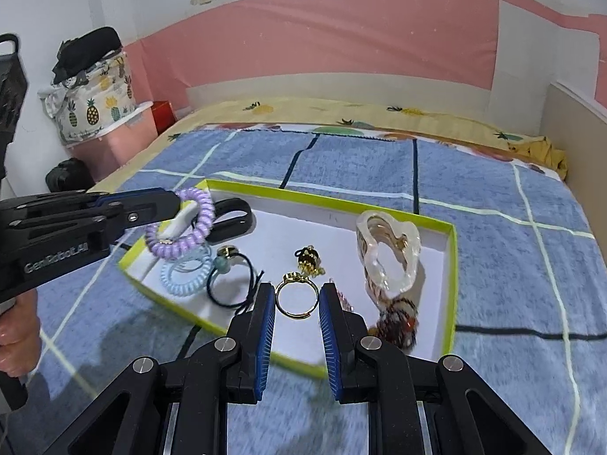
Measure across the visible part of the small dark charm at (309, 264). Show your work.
Actual size: about 2.8 cm
Edge pixels: (303, 247), (314, 278)
Apparent size = sqrt((314 - 303)^2 + (278 - 247)^2) = 33 px
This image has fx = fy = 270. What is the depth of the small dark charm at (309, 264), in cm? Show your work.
Distance from the camera = focal length * actual size / apparent size = 270 * 2.8 / 33 = 22.9 cm
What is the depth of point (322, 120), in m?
1.138
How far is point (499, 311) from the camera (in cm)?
17.4
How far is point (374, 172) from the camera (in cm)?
33.4
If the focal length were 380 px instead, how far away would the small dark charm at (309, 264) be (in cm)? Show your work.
Distance from the camera = focal length * actual size / apparent size = 380 * 2.8 / 33 = 32.2 cm
